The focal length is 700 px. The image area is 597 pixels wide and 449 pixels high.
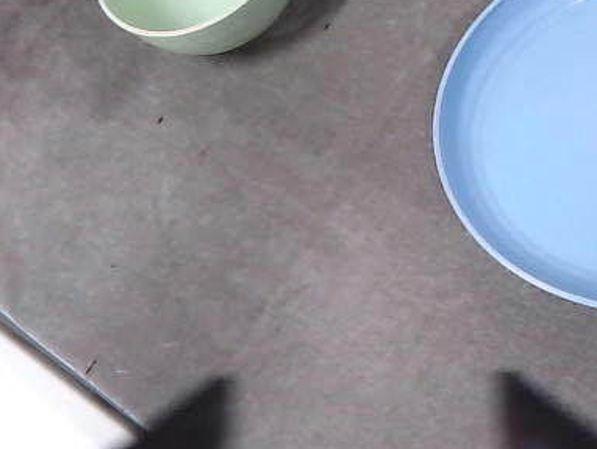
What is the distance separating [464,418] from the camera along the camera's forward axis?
1.075 ft

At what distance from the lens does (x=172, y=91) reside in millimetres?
471

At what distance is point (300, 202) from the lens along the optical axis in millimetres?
403

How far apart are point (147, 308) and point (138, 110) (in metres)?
0.139

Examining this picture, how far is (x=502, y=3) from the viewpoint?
1.230ft

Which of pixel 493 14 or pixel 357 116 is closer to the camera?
pixel 493 14

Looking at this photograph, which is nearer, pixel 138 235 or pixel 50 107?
pixel 138 235

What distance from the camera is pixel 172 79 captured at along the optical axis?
47.5 cm

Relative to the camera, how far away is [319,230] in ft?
1.287

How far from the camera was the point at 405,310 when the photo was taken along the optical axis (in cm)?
35.7

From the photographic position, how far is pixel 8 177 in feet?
1.623

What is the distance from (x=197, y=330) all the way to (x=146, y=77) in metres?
0.185

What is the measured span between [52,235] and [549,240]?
0.997ft

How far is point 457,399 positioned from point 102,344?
208mm

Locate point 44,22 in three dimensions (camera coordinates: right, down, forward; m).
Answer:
(-0.186, -0.149, 0.540)

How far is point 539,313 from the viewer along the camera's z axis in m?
0.331

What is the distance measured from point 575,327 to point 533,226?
5.4 centimetres

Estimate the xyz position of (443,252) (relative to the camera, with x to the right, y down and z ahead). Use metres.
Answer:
(0.075, 0.015, 0.361)

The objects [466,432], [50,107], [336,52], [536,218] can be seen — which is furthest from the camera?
[50,107]

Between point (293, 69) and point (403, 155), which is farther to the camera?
point (293, 69)

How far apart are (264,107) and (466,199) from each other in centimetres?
15.0

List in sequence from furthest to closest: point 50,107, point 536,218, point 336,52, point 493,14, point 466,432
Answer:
point 50,107, point 336,52, point 493,14, point 536,218, point 466,432

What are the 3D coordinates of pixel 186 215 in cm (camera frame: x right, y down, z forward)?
(-6.7, -0.6, 43.0)
